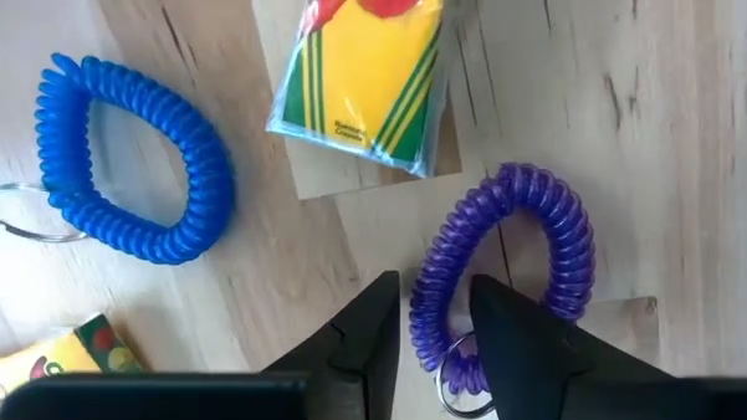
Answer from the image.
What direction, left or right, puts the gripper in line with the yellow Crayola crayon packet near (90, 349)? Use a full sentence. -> To line up with the yellow Crayola crayon packet near (90, 349), the gripper must shift left.
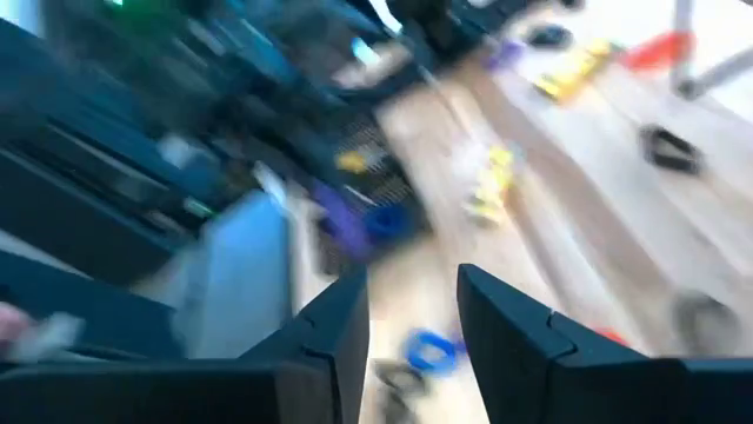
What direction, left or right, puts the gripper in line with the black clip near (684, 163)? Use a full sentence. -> To line up with the black clip near (684, 163), the gripper must shift right.
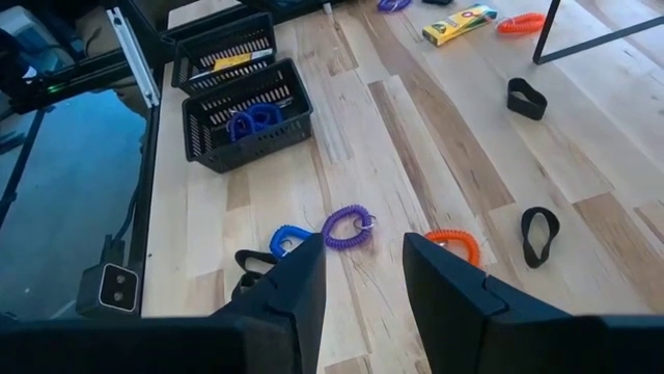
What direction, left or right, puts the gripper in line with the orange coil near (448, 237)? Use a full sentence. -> To line up with the orange coil near (448, 237), the gripper must shift right.
